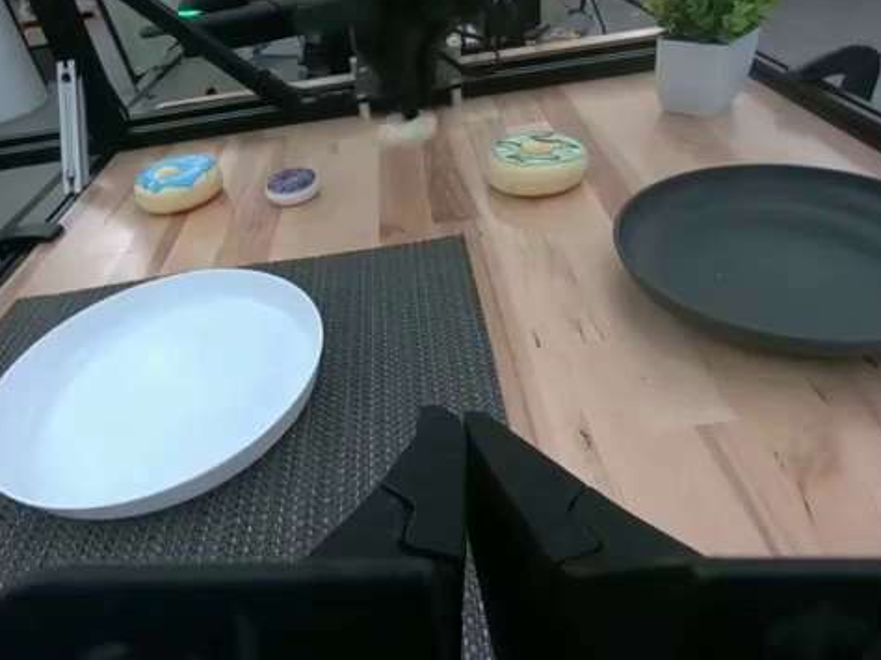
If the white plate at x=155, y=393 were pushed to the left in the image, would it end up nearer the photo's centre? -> no
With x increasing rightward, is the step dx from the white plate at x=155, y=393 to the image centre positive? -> yes
